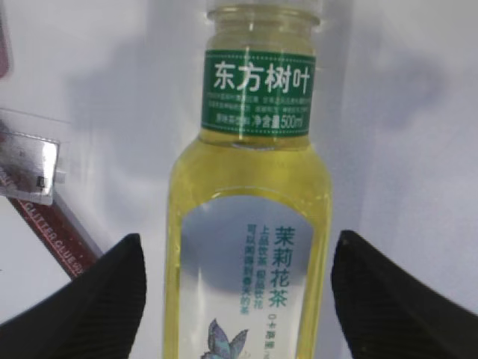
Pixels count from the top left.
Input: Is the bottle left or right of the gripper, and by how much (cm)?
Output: Right by 0.4 cm
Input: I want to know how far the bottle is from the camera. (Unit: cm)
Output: 11.6 cm
